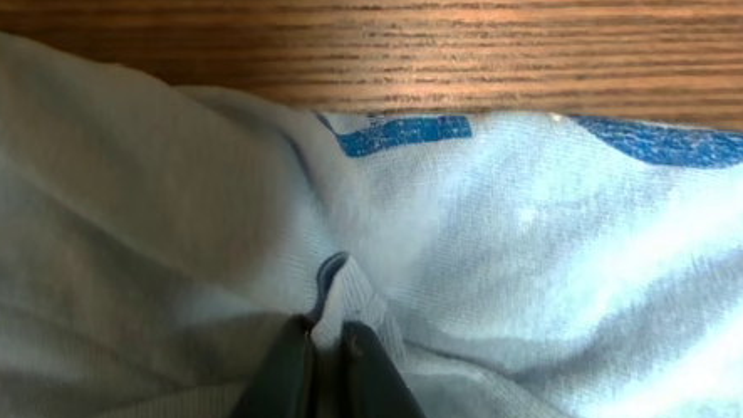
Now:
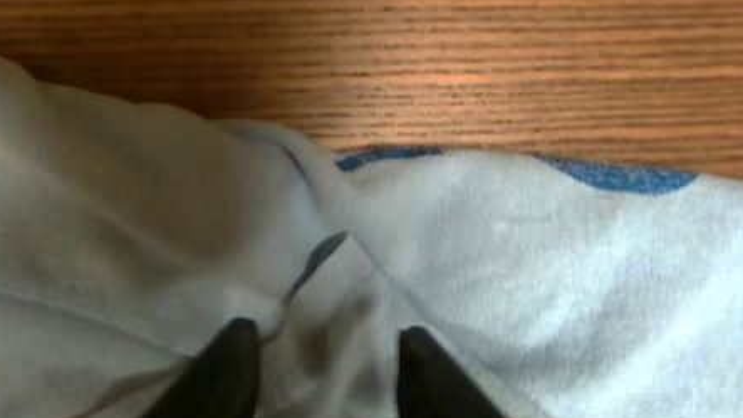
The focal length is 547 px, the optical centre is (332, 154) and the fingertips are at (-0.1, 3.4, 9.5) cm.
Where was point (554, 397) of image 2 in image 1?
[596, 407]
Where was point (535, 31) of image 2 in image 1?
out of view
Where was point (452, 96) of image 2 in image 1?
[481, 36]
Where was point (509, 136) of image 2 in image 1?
[547, 85]
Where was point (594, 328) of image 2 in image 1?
[639, 324]
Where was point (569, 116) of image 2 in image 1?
[619, 62]
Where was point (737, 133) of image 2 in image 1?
out of view
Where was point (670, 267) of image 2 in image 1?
[725, 251]
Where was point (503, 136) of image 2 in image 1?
[541, 85]
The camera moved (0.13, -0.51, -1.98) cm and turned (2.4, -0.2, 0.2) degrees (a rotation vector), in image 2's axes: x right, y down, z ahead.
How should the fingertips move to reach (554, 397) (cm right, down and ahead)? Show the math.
Match in image 1: (596, 407)
Lens distortion: small
Without the rotation = (596, 407) rotated by (-2.4, 0.2, -0.2) degrees = (605, 435)
Parallax in x = 605 − 554 = 51 px
Pixels from centre = 605 − 332 = 273 px
Depth = (focal length × move right − pixels from centre × move ahead) / parallax = (547 × 0.13 − 273 × (-1.98)) / 51 = (71.11 − (-540.54)) / 51 = 611.65 / 51 = 12.0 cm
Right of the camera = (x − centre x) × depth / focal length = (554 − 332) × 12.0 / 547 = 4.9 cm
Down from the camera = (y − centre y) × depth / focal length = (397 − 154) × 12.0 / 547 = 5.3 cm
From the fingertips = (right, down, depth) − fingertips = (4.9, 5.3, 12.0) − (-0.1, 3.4, 9.5) = (5.0, 1.9, 2.5) cm
Between the fingers? no
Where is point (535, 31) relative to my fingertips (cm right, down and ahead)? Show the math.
Match in image 1: out of view, so can't triangulate
Estimated depth ≈ 12.6 cm
Right of the camera = (x − centre x) × depth / focal length = (535 − 332) × 12.6 / 547 = 4.7 cm
Down from the camera = (y − centre y) × depth / focal length = (31 − 154) × 12.6 / 547 = -2.8 cm
From the fingertips = (right, down, depth) − fingertips = (4.7, -2.8, 12.6) − (-0.1, 3.4, 9.5) = (4.8, -6.2, 3.1) cm
Between the fingers? no
